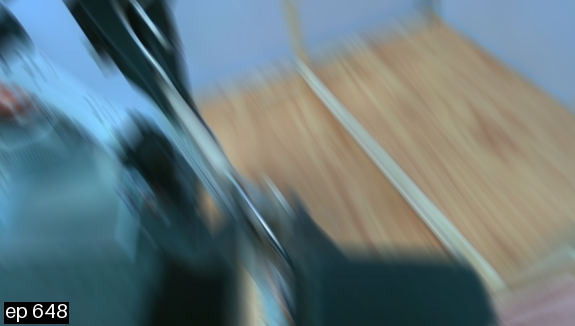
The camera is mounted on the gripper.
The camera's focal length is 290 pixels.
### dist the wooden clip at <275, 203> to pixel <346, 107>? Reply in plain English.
56.1 centimeters or so.

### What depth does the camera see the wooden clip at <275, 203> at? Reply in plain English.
Its depth is about 12.9 centimeters.

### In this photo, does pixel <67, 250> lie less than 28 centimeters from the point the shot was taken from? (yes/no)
No.

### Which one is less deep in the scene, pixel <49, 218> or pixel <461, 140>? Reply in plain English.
pixel <461, 140>

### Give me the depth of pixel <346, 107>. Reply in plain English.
The camera is 65.3 centimeters from pixel <346, 107>.

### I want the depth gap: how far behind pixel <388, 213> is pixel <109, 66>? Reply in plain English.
26.1 centimeters.

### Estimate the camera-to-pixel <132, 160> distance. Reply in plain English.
Roughly 51.9 centimeters from the viewpoint.

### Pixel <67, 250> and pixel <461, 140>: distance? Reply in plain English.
I'd say 79.6 centimeters.

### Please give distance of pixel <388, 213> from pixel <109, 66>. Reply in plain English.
Around 74.5 centimeters.

